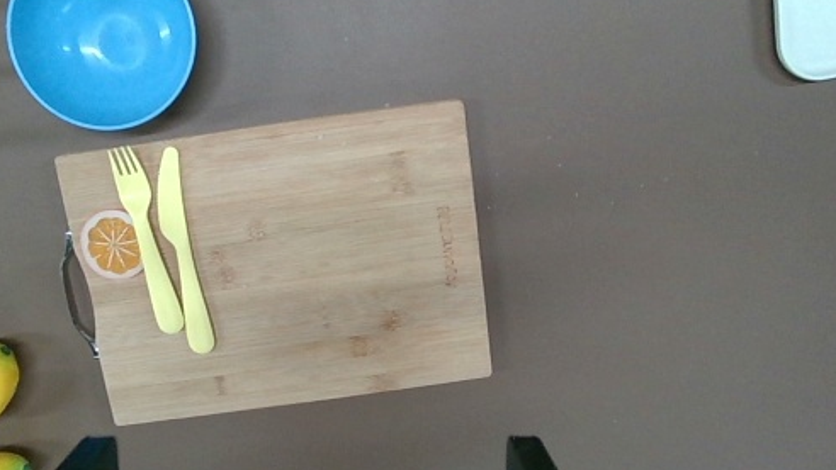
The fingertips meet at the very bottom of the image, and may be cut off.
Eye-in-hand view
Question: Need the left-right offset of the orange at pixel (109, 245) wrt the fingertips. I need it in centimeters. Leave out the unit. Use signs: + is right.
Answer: -18.9

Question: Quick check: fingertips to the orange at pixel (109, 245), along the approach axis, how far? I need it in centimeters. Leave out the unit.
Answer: 36.8

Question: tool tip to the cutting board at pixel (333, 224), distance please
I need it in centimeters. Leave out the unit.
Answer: 37.3

